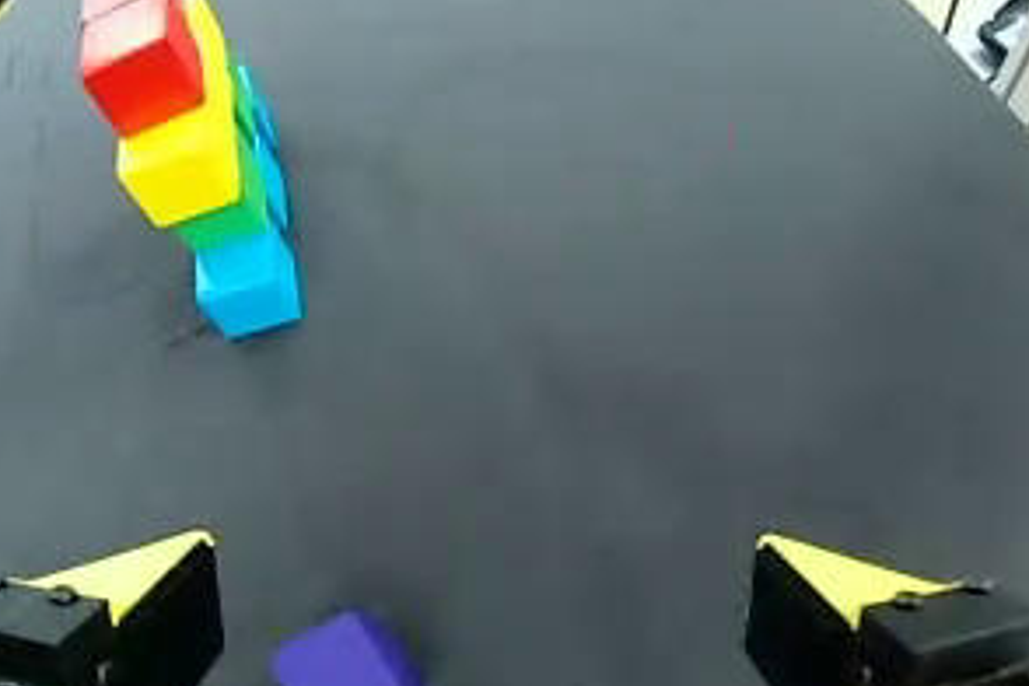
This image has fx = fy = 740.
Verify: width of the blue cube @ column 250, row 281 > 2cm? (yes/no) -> Yes.
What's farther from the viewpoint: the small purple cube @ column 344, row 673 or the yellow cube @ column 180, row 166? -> The yellow cube.
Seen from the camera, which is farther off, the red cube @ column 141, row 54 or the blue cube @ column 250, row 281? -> The blue cube.
